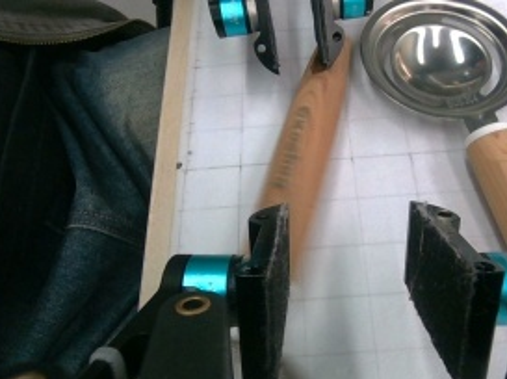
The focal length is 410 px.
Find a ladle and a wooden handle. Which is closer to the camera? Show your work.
Ladle: at (442, 49), depth ≈ 18.3 cm
Wooden handle: at (298, 164), depth ≈ 15.1 cm
Depths: 15.1 < 18.3
Answer: wooden handle
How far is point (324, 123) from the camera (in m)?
0.160
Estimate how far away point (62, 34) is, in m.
0.315
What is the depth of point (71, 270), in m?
0.239
